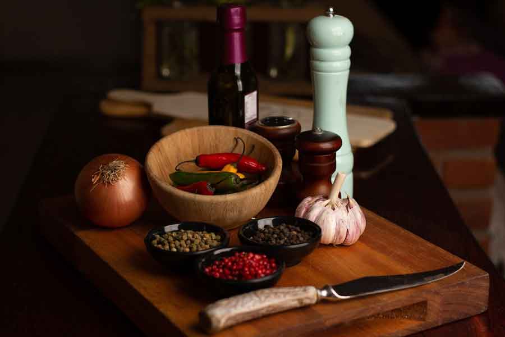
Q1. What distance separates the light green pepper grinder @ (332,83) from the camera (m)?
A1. Around 1.265 m.

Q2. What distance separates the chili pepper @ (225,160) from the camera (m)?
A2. Around 1.270 m.

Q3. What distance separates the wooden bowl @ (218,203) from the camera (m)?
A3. Around 1.153 m.

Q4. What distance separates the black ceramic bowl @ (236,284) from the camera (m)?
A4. Around 1.042 m.

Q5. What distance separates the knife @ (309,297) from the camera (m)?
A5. Around 1.038 m.

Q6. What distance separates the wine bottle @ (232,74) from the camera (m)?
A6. Around 1.343 m.

